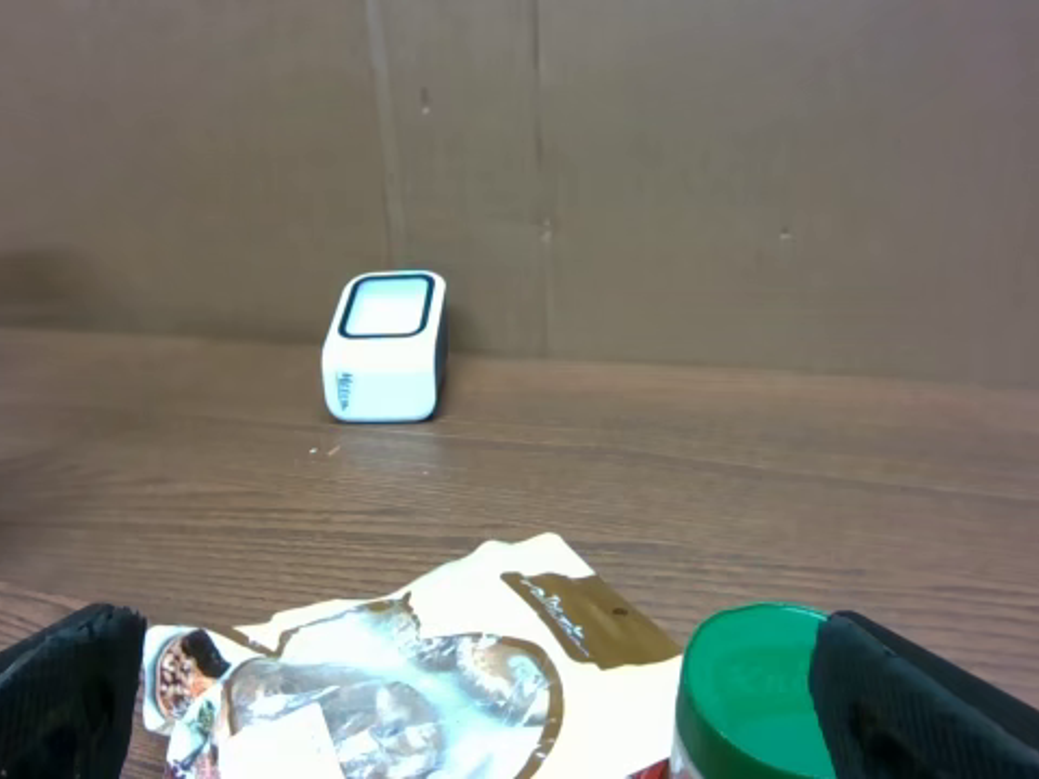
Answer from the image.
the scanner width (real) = 3.8 in.
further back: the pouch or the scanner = The scanner.
